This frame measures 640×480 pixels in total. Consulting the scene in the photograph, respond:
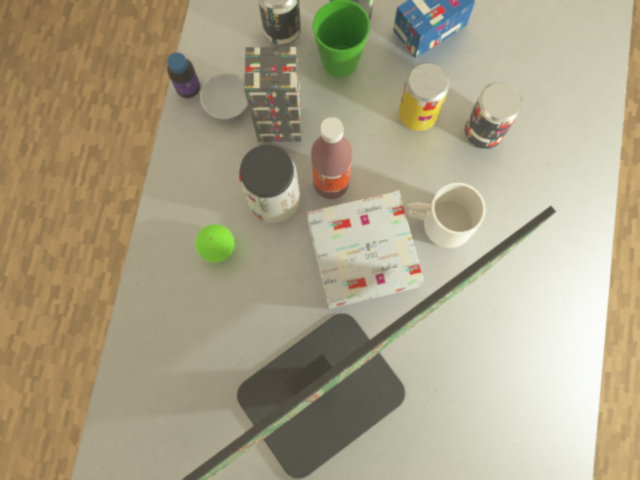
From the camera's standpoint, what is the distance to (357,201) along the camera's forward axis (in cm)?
107.3

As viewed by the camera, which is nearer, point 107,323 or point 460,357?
point 460,357

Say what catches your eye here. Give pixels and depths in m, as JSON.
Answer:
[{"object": "monitor", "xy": [346, 399], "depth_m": 1.062}, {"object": "cup", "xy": [340, 33], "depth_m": 1.177}]

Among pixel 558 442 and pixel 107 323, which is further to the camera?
pixel 107 323

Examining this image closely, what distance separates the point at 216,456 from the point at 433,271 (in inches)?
23.46

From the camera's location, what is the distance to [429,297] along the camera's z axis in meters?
0.633

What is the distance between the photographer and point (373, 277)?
1046 millimetres

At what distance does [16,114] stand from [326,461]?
5.118 ft

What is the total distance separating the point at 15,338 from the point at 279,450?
46.66 inches

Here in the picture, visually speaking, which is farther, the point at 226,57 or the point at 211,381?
the point at 226,57

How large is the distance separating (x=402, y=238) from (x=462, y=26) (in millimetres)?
413

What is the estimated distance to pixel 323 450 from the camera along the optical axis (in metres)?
1.045

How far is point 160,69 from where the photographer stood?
2.118 m

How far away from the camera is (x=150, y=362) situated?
3.569ft

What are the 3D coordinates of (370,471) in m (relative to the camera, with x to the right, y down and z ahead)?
(0.076, 0.347, 1.047)

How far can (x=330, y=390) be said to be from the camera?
3.495 ft

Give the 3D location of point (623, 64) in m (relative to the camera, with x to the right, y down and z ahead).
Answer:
(0.519, -0.300, 1.196)

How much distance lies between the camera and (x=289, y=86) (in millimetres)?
978
